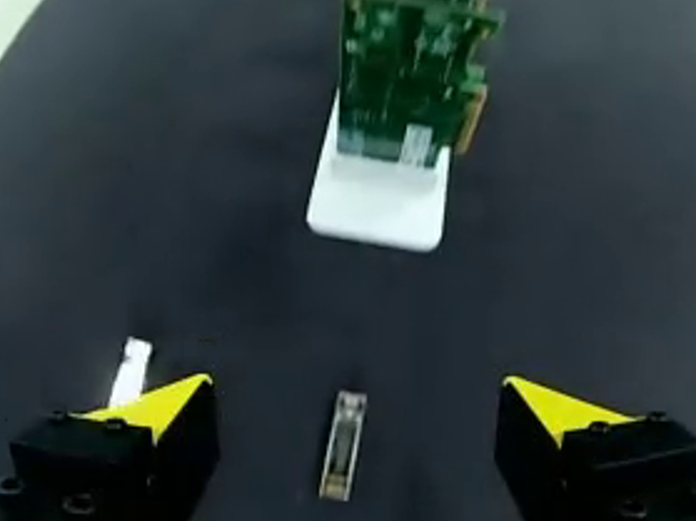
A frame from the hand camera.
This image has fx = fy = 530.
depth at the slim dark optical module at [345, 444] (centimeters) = 25.8
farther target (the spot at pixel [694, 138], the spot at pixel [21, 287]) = spot at pixel [694, 138]
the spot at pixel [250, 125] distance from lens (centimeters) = 33.8
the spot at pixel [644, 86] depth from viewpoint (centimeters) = 37.3
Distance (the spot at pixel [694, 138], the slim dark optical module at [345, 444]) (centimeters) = 35.4
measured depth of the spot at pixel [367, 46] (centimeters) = 21.0
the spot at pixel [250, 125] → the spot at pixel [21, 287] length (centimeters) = 18.6
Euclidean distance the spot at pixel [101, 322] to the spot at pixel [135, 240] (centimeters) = 5.5
